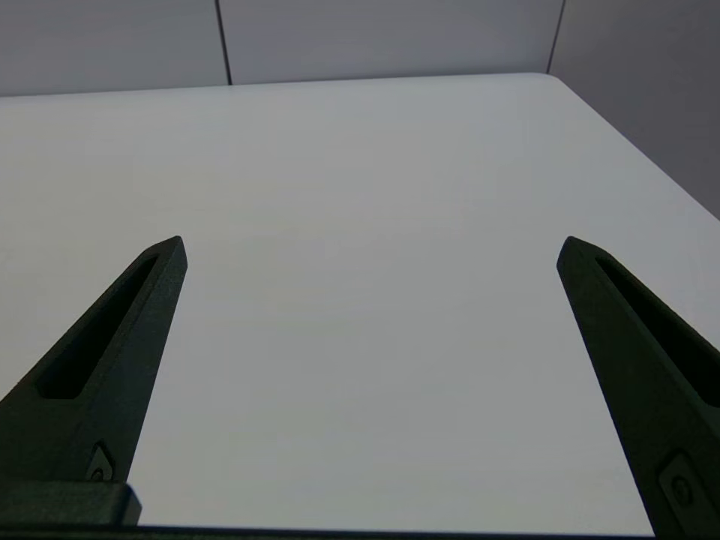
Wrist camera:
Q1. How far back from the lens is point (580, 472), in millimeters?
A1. around 253 mm

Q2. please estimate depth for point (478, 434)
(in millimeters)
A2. around 266 mm

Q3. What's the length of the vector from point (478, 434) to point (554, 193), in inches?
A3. around 9.9 in

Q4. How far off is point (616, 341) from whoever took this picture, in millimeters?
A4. around 108 mm

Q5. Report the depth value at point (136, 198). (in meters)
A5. around 0.433 m

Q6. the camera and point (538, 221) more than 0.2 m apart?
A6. yes

